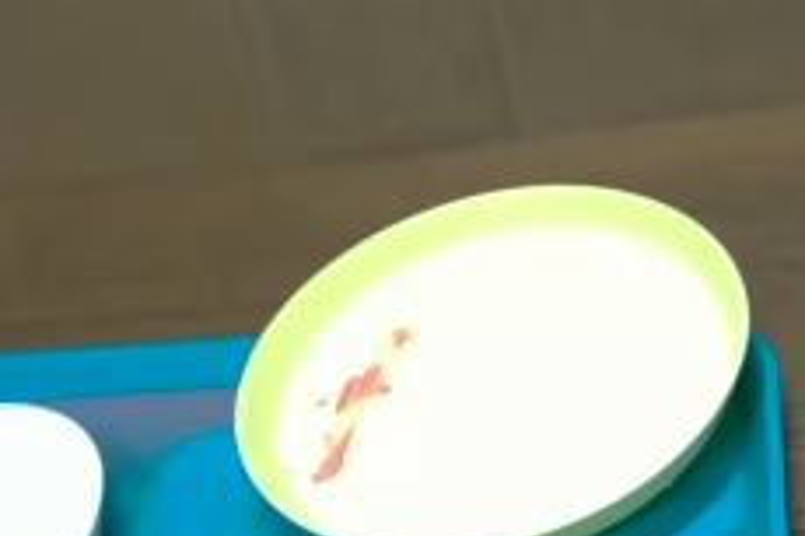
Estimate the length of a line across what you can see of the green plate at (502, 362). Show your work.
Actual size ≈ 18.3 cm
Edge pixels: (241, 378), (738, 366)
Size in pixels = √((738 − 241)² + (378 − 366)²) = 497 px
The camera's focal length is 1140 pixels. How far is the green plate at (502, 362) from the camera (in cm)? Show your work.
Depth = focal length × actual size / size in pixels = 1140 × 18.3 / 497 = 42.0 cm
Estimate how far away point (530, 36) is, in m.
0.638
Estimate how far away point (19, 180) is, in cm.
75.0
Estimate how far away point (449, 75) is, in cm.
65.8
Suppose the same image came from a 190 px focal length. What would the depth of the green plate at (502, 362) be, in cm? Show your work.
Depth = focal length × actual size / size in pixels = 190 × 18.3 / 497 = 7.0 cm
